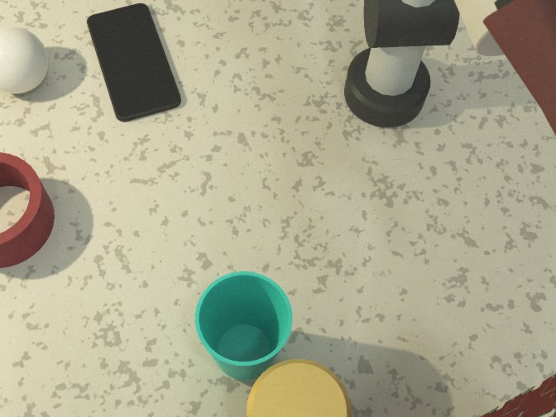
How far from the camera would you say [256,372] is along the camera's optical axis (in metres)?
0.566

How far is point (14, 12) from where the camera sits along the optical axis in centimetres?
77.1

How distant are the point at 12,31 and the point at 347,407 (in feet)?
1.571

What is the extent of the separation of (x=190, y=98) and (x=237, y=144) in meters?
0.075

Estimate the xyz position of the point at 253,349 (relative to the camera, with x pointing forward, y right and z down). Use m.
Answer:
(0.612, -0.021, 0.124)

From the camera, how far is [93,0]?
0.784 metres

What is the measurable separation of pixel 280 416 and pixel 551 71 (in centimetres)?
31.4

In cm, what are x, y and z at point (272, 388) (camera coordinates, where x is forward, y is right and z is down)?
(49.3, -0.4, 12.7)

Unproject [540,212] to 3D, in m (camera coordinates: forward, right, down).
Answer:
(0.689, 0.256, 0.004)

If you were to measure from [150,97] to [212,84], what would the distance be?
67 mm

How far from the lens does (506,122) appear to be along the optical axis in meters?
0.733

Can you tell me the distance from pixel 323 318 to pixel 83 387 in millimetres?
218

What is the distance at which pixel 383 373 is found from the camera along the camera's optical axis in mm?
612

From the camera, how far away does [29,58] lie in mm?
679

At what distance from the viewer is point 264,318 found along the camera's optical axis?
0.596 m

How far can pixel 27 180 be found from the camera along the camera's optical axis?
626 millimetres

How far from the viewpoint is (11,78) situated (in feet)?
2.226
